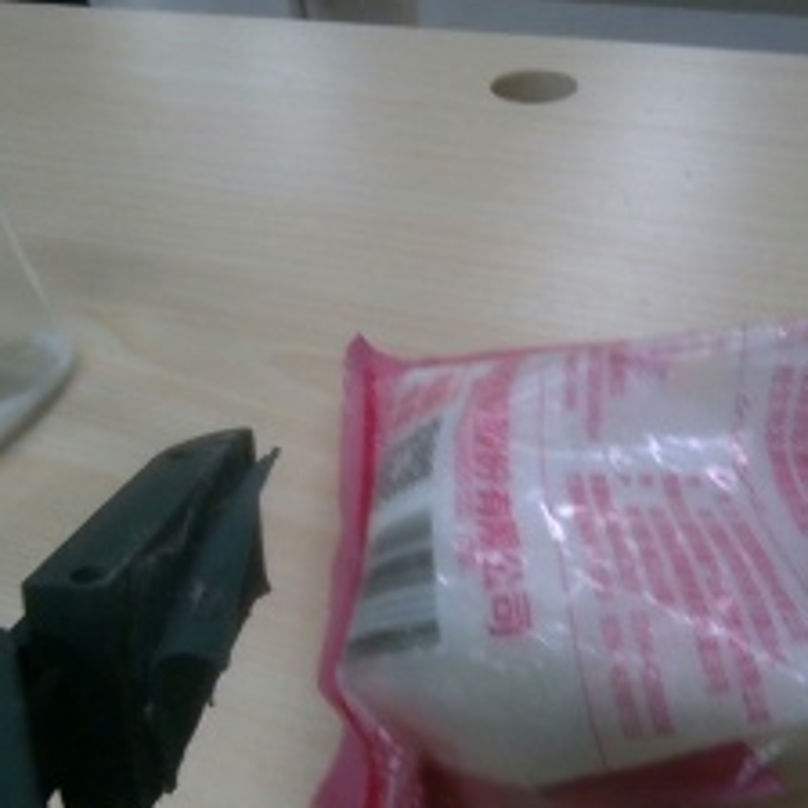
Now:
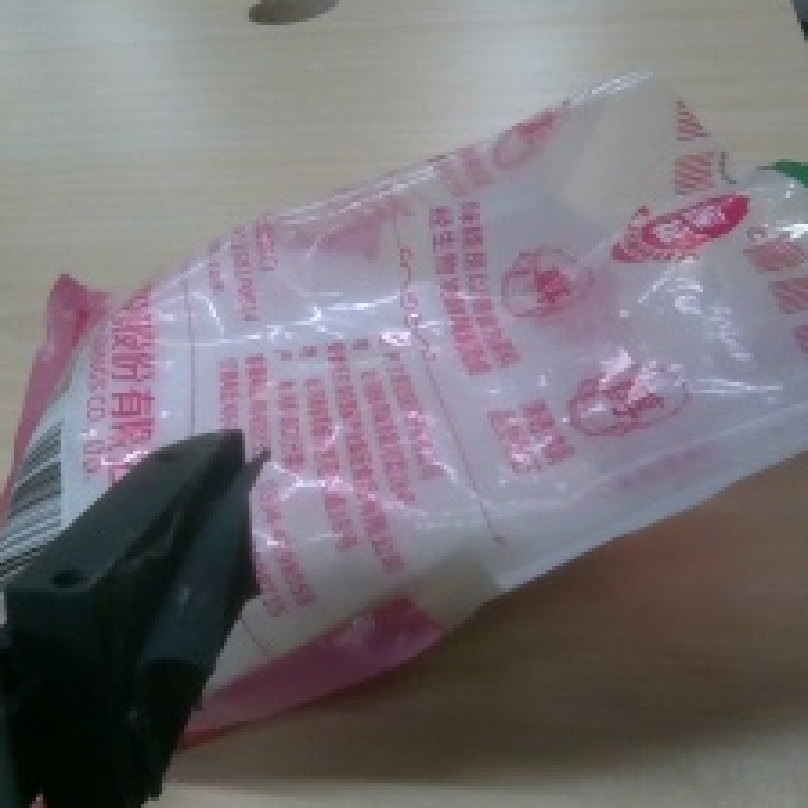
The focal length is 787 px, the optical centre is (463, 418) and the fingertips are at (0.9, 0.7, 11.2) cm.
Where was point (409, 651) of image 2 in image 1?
[744, 796]
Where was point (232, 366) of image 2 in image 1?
[578, 481]
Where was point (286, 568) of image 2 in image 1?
[653, 697]
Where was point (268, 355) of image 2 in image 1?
[610, 476]
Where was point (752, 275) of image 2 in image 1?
out of view
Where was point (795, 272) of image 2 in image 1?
out of view
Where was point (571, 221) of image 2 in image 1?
out of view
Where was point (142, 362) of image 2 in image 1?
[498, 463]
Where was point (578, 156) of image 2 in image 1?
out of view
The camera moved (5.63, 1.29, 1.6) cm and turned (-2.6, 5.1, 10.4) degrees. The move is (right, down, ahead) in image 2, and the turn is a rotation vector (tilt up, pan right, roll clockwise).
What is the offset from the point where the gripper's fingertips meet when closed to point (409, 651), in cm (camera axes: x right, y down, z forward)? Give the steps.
In image 1: (744, 796)
Lens distortion: small
Corrected for the turn = (744, 796) rotated by (2.6, -5.1, -10.4) degrees = (720, 695)
Disparity in x = 720 - 409 = 311 px
Pixels from centre = 720 - 463 = 257 px
Depth = (focal length * move right - pixels from centre * move ahead) / disparity = (787 * 5.63 - 257 * 1.6) / 311 = (4430.81 - 411.2) / 311 = 4019.61 / 311 = 12.9 cm
Right of the camera = (x - centre x) * depth / focal length = (409 - 463) * 12.9 / 787 = -0.9 cm
Down from the camera = (y - centre y) * depth / focal length = (651 - 418) * 12.9 / 787 = 3.8 cm
Offset = (right, down, depth) - fingertips = (-0.9, 3.8, 12.9) - (0.9, 0.7, 11.2) = (-1.8, 3.1, 1.7) cm
Between the fingers? no
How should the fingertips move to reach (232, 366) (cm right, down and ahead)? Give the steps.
In image 1: (578, 481)
Lens distortion: small
Corrected for the turn = (578, 481) rotated by (2.6, -5.1, -10.4) degrees = (514, 430)
Disparity in x = 514 - 232 = 282 px
Pixels from centre = 514 - 463 = 51 px
Depth = (focal length * move right - pixels from centre * move ahead) / disparity = (787 * 5.63 - 51 * 1.6) / 282 = (4430.81 - 81.6) / 282 = 4349.21 / 282 = 15.4 cm
Right of the camera = (x - centre x) * depth / focal length = (232 - 463) * 15.4 / 787 = -4.5 cm
Down from the camera = (y - centre y) * depth / focal length = (366 - 418) * 15.4 / 787 = -1.0 cm
Offset = (right, down, depth) - fingertips = (-4.5, -1.0, 15.4) - (0.9, 0.7, 11.2) = (-5.4, -1.7, 4.2) cm
Between the fingers? no
